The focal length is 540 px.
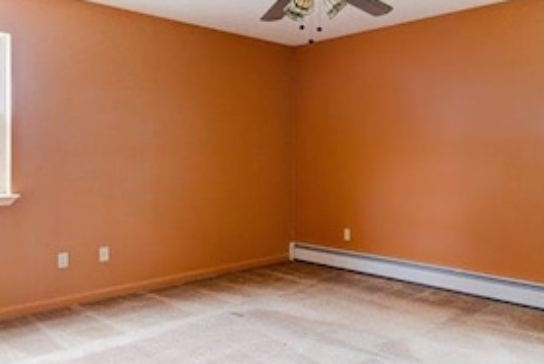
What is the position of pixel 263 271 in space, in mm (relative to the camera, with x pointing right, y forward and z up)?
(-49, 5761, -898)

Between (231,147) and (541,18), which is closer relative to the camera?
(541,18)

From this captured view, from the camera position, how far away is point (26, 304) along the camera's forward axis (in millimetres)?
4503

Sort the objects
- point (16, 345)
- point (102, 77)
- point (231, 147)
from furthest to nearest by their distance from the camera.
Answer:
point (231, 147) > point (102, 77) > point (16, 345)

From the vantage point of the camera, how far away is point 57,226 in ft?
15.2

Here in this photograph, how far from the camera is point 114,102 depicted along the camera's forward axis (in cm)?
485

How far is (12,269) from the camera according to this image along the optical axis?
442cm

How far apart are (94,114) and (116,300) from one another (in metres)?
1.56

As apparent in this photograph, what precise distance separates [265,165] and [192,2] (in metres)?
2.05

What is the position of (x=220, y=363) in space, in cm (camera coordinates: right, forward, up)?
(-28, 337, -105)

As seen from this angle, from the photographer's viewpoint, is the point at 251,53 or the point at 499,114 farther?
the point at 251,53

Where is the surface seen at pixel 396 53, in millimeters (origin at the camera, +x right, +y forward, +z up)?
(1237, 5119, 1269)

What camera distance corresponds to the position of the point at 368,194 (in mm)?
5462

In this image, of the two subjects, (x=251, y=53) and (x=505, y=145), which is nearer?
(x=505, y=145)

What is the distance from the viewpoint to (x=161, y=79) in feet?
16.8

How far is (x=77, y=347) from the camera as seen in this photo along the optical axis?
3750 mm

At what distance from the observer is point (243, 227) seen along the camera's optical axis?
5.85 metres

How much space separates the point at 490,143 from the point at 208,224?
2.81 meters

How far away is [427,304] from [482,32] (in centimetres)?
235

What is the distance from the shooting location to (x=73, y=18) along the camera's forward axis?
4.60 metres

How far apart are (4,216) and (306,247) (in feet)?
9.78

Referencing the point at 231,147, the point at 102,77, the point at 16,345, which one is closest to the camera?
the point at 16,345

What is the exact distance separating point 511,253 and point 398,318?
113cm
